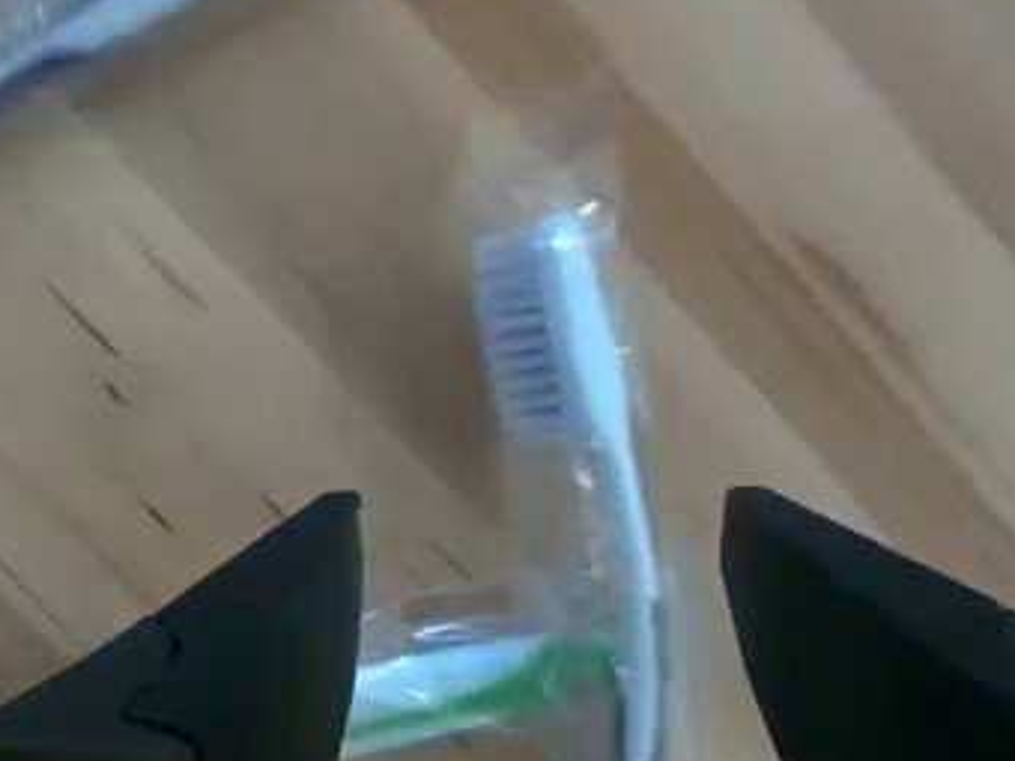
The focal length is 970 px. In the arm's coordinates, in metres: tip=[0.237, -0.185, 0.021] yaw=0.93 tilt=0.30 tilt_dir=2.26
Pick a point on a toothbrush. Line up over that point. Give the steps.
Toothbrush: at (556, 368)
Going straight down, the gripper lands at: (523, 469)
Error right in the image ≈ 0.004 m
Error up in the image ≈ 0.015 m
Image right, in the arm's axes = (cos(yaw), sin(yaw)) = (cos(0.93), sin(0.93)) = (0.598, 0.802)
Image up, in the arm's axes = (-sin(yaw), cos(yaw)) = (-0.802, 0.598)
Move = error right * image right + error up * image up = 0.004 * (0.598, 0.802) + 0.015 * (-0.802, 0.598) = (-0.010, 0.012) m
New position = tip + move = (0.237, -0.185) + (-0.010, 0.012) = (0.227, -0.173) m
Length of the move = sqrt((-0.010)^2 + 0.012^2) = 0.016 m
Lined up before the move (within 0.02 m)? 0.016 < 0.02, so yes
